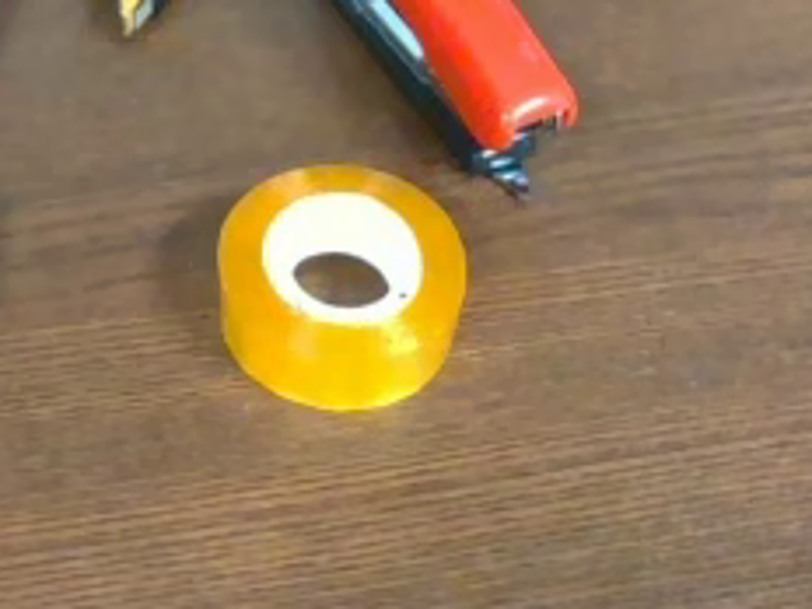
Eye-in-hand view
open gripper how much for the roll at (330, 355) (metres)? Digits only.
0.05
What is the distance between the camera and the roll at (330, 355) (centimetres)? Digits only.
24
